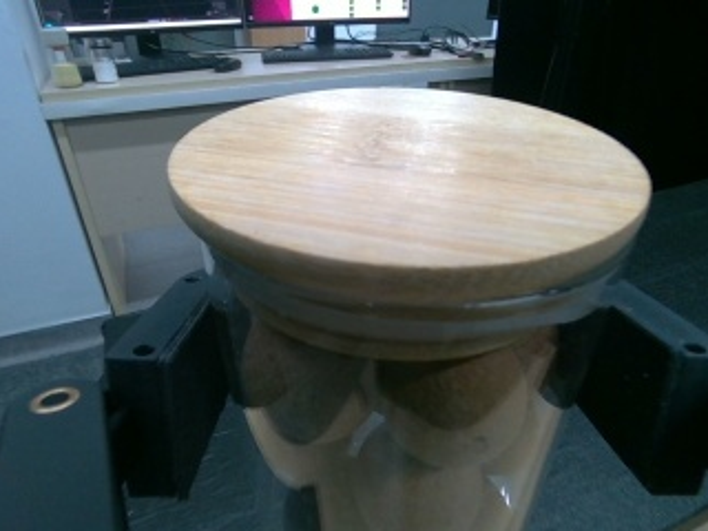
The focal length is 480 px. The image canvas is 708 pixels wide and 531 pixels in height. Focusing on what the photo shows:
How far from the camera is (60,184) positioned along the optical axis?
1.305m

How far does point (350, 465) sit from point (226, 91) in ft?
4.690

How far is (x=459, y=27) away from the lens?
2.032 m

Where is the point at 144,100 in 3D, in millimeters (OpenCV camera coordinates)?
(-568, -447, 1286)

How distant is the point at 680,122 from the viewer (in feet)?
4.320

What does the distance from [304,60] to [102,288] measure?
0.980 m

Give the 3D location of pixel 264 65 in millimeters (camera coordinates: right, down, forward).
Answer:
(-286, -637, 1518)

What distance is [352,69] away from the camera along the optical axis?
1491mm

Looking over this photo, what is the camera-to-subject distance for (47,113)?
3.993ft

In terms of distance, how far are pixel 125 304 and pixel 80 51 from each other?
784 mm

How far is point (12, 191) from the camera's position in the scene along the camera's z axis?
4.130ft

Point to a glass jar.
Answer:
[405,443]

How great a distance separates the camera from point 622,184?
0.216ft

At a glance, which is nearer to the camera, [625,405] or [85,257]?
[625,405]

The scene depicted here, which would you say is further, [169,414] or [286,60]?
[286,60]

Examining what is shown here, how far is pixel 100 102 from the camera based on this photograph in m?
1.248

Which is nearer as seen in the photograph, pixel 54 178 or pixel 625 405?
pixel 625 405

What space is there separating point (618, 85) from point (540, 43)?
0.253 metres
